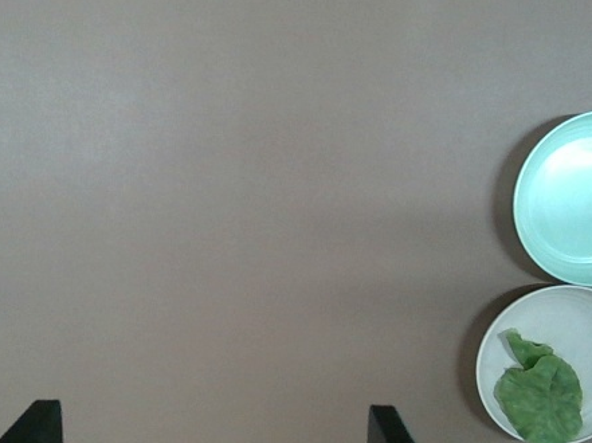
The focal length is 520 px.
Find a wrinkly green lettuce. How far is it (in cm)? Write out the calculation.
Position in the image: (537, 395)
Edges: (496, 387), (580, 387)
Apparent size = 580 − 496 = 84 px
True size ≈ 9.5 cm
Distance from the camera = focal length × true size / apparent size = 520 × 9.5 / 84 = 58.8 cm
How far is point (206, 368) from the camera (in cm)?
62.8
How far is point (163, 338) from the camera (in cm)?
62.3
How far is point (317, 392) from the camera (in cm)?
63.2
